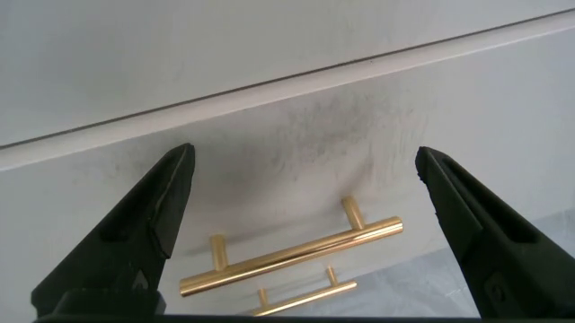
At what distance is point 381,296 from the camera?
585 mm

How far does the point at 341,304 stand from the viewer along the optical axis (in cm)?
57.5

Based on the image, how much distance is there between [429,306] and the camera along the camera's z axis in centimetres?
56.8

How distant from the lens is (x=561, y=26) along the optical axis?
15.7 cm

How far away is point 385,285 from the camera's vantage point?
1.921 feet
